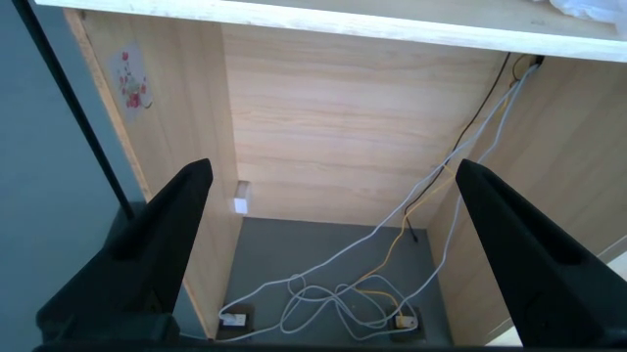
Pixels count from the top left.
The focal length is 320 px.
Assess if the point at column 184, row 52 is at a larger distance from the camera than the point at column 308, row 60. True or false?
false
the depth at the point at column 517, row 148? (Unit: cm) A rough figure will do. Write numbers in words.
eighty centimetres
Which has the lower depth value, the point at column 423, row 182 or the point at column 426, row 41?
the point at column 426, row 41
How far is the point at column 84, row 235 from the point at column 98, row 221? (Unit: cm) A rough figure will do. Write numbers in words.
seven centimetres
